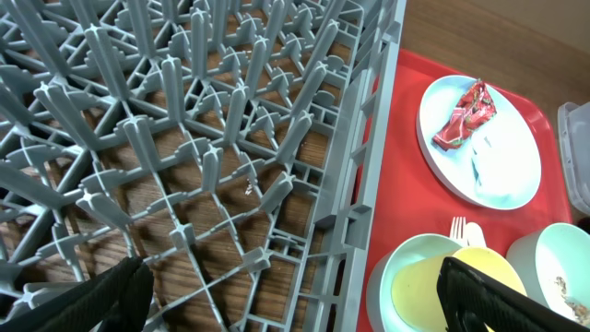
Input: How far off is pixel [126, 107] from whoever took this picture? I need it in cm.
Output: 25.9 cm
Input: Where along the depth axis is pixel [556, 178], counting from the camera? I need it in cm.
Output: 40.4 cm
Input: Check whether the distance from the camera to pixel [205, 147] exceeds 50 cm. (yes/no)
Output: no
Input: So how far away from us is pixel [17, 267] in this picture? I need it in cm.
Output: 20.6 cm
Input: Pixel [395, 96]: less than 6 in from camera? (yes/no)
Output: no
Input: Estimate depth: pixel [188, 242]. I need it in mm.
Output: 243 mm
